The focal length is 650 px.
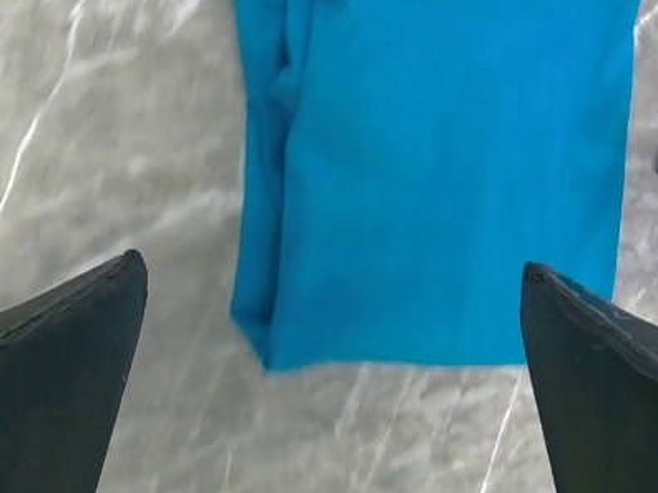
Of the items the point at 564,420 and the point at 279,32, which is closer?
the point at 564,420

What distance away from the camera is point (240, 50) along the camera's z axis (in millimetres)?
288

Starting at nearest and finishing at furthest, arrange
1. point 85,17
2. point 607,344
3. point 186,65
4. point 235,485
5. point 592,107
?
point 607,344 → point 85,17 → point 186,65 → point 235,485 → point 592,107

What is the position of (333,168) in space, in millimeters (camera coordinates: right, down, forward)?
(2, -34, 276)

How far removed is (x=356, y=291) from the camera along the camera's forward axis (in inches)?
11.40

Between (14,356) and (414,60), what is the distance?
239mm

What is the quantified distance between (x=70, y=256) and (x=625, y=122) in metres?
0.297

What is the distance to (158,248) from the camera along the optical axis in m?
0.280

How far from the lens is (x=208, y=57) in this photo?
0.282 metres

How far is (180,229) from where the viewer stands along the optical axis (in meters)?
0.283

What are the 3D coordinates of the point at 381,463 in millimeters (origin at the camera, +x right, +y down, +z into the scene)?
(27, 111, 342)

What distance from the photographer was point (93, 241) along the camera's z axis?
0.267 metres

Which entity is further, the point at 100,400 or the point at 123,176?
the point at 123,176

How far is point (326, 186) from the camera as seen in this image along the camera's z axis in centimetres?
27.5

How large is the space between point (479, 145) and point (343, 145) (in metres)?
0.080

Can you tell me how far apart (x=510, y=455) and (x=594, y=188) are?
0.534 feet

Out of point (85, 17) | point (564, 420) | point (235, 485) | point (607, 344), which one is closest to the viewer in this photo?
point (607, 344)

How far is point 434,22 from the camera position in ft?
0.980

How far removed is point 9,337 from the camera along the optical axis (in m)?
0.099

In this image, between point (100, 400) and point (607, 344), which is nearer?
point (607, 344)

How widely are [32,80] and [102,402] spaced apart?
0.554ft

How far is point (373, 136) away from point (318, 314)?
3.20 inches

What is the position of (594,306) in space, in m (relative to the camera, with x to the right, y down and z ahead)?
(0.046, 0.010, 0.112)
